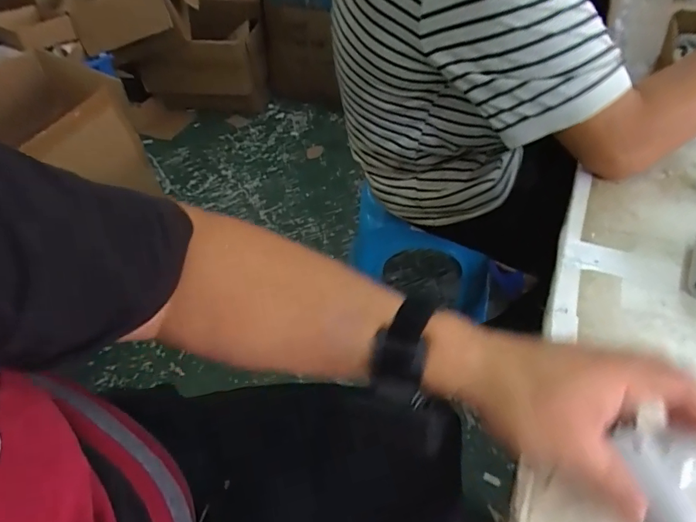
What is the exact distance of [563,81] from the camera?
0.461 m

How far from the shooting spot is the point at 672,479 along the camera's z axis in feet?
0.920

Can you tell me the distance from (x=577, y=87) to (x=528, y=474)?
37.2cm

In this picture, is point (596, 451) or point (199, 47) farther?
point (199, 47)

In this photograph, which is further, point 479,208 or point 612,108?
point 479,208

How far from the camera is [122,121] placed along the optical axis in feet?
3.546

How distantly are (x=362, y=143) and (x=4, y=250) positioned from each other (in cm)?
63.9

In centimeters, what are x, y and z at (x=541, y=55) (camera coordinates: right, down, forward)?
(19.8, -21.0, 46.4)

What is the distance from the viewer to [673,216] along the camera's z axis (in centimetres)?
48.0

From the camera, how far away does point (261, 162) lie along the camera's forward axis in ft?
6.211

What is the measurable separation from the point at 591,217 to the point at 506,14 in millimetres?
227

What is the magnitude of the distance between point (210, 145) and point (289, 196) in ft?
1.590

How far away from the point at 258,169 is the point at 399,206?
114.4 centimetres

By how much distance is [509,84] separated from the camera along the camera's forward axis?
1.632 feet

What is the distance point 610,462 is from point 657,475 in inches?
1.96

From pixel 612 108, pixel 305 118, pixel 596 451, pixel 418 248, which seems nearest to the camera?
pixel 596 451

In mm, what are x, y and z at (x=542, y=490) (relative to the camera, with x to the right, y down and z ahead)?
(133, 157, 310)

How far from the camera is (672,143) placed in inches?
19.24

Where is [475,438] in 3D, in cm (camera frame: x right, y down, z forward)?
(30.8, 42.6, 109.7)

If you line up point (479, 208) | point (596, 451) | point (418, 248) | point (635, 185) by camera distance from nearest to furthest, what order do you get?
point (596, 451) < point (635, 185) < point (479, 208) < point (418, 248)

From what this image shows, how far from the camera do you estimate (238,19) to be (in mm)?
1911

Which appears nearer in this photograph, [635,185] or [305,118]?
[635,185]

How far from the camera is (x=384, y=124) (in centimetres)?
72.6
